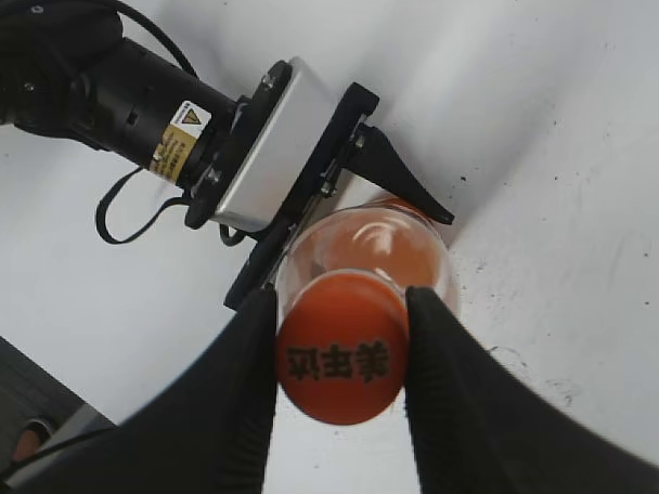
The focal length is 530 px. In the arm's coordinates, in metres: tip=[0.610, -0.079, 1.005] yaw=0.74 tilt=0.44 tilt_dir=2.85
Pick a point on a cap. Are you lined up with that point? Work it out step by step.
Cap: pixel (341, 347)
Spot straight below the gripper: (344, 331)
Error right in the image: about 0.004 m
Error up in the image: about 0.002 m
Image right, in the arm's axes = (cos(yaw), sin(yaw)) = (cos(0.74), sin(0.74)) = (0.738, 0.674)
Image up, in the arm's axes = (-sin(yaw), cos(yaw)) = (-0.674, 0.738)
Move = error right * image right + error up * image up = 0.004 * (0.738, 0.674) + 0.002 * (-0.674, 0.738) = (0.002, 0.004) m
New position = tip + move = (0.610, -0.079) + (0.002, 0.004) = (0.612, -0.075) m
Distance to move = sqrt(0.002^2 + 0.004^2) = 0.004 m
Lined up (within 0.02 m)? 0.004 < 0.02, so yes
